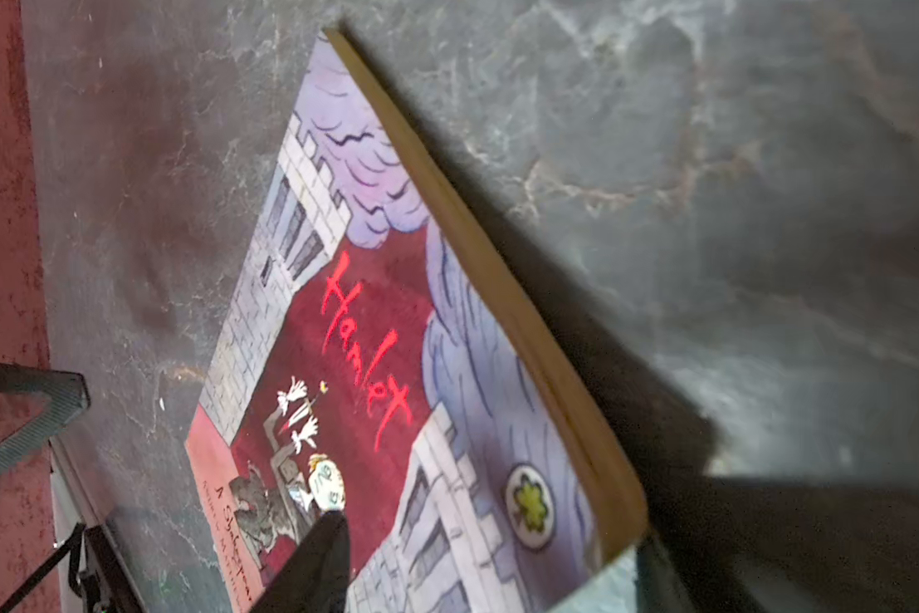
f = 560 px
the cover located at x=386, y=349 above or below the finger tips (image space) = above
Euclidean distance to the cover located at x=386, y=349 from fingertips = 2 inches
